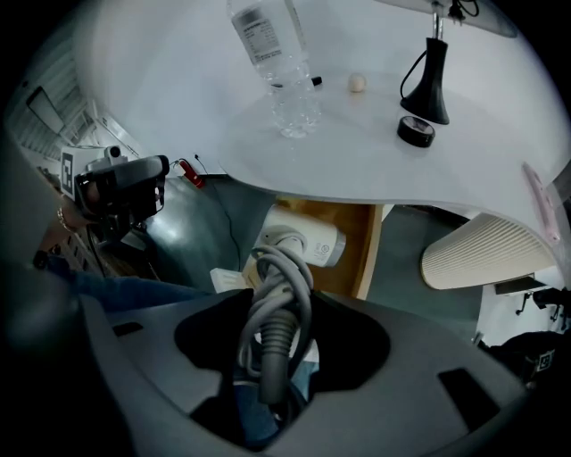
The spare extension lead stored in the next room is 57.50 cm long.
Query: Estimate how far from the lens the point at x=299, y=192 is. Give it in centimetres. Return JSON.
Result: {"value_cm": 14}
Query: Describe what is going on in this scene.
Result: A gripper holds a bundled grey cable above an open wooden drawer that has a white cylindrical object in it. The drawer is beneath a white table with a curved edge, and a few small items are on the tabletop. Another dark handheld device is visible off to the left.
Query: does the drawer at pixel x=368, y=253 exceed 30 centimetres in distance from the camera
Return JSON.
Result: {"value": false}
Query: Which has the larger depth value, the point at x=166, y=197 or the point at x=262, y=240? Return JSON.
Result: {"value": "point at x=166, y=197"}
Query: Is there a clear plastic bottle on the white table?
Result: Yes, there is.
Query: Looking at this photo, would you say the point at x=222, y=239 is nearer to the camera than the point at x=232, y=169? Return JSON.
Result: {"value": false}
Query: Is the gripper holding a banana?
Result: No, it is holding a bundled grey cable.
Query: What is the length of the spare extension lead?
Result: The spare extension lead is 57.50 cm long.
